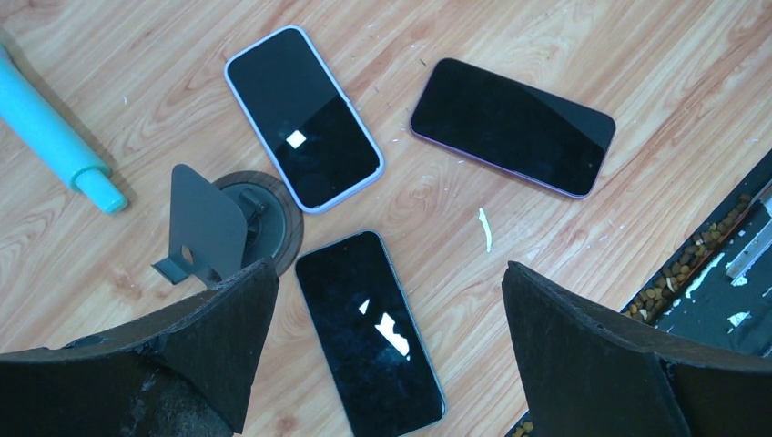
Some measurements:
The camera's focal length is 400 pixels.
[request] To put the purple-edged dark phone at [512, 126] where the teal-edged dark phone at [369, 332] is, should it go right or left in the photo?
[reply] Left
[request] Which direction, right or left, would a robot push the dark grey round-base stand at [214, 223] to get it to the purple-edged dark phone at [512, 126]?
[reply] Right
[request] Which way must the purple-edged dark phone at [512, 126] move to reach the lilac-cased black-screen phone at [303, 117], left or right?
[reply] Left
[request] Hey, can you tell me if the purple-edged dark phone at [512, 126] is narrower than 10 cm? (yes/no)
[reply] Yes
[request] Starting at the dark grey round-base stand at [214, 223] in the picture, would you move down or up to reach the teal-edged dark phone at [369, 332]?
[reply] Down
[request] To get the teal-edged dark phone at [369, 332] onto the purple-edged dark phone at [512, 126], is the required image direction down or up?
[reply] Up
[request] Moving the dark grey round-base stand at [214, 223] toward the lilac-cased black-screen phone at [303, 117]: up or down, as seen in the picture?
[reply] Up
